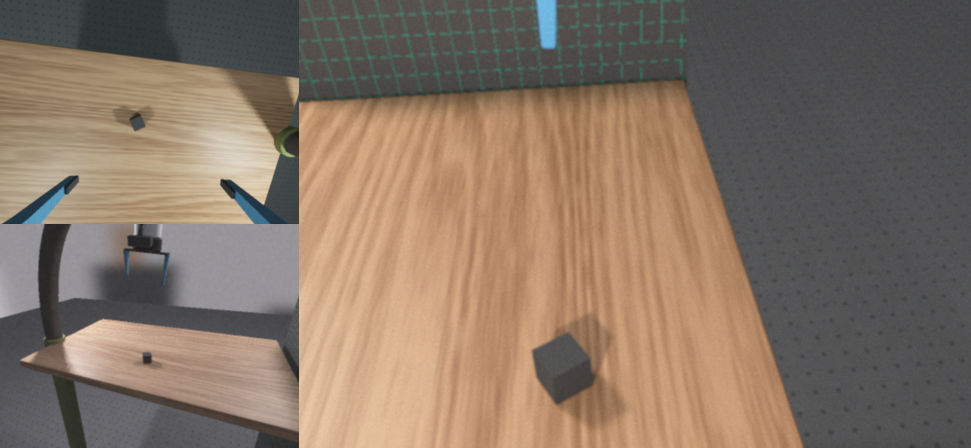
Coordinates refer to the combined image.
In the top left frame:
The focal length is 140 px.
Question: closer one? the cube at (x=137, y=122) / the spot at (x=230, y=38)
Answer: The cube at (x=137, y=122)

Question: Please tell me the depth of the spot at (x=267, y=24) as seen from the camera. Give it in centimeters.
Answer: Around 132.5 cm

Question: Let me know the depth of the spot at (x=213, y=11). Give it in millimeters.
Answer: Around 1259 mm

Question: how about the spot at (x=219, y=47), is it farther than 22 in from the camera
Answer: Yes

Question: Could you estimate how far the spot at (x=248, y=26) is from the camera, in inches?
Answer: Around 51.5 in

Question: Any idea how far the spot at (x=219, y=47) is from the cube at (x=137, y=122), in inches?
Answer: Around 50.6 in

